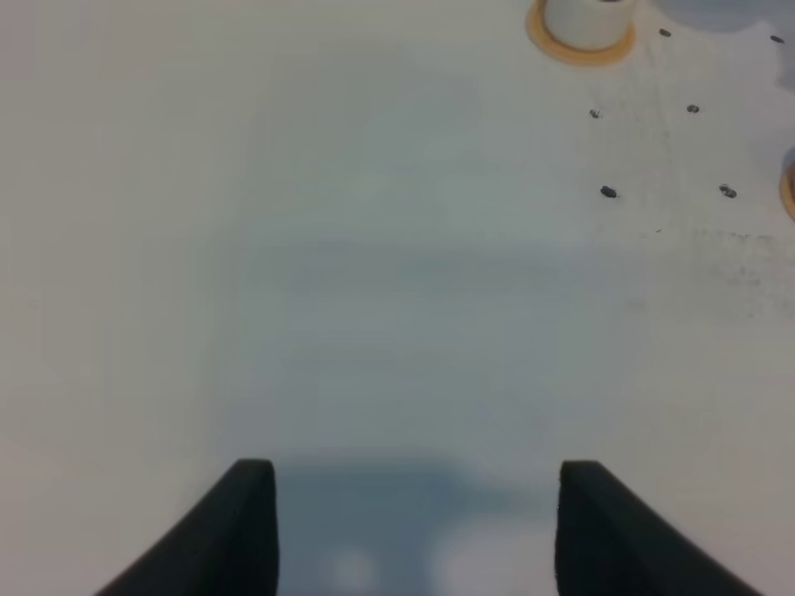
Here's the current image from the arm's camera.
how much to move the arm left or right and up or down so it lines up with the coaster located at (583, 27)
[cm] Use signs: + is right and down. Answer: +10.7, -4.8
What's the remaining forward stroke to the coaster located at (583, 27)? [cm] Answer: 38.8
